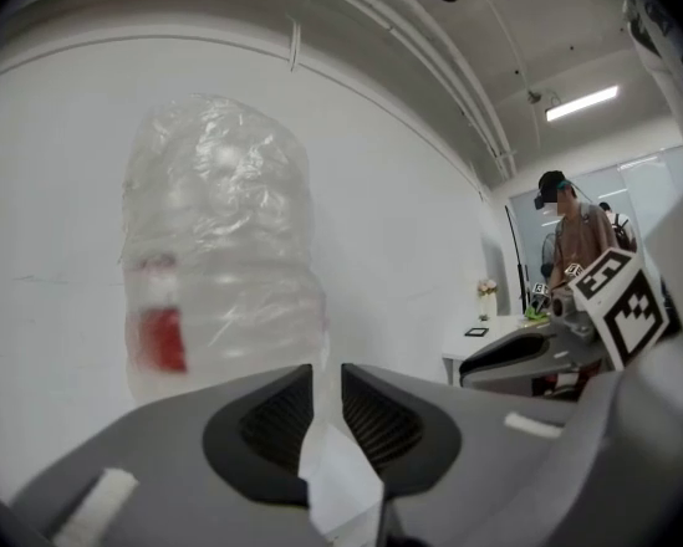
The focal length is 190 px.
Query: Determine the distance from the surface at column 259, row 276 to the surface at column 464, row 272. Give it in inches.
Result: 48.5 inches
Query: Give me the depth of the surface at column 368, row 269. Give it in inches.
Result: 22.3 inches
Query: If you measured from the camera, would the surface at column 464, row 272 or the surface at column 271, row 240 be closer?
Result: the surface at column 271, row 240
Query: ok so the surface at column 259, row 276 and the surface at column 215, row 316, which one is further away from the camera in this shot
Result: the surface at column 259, row 276
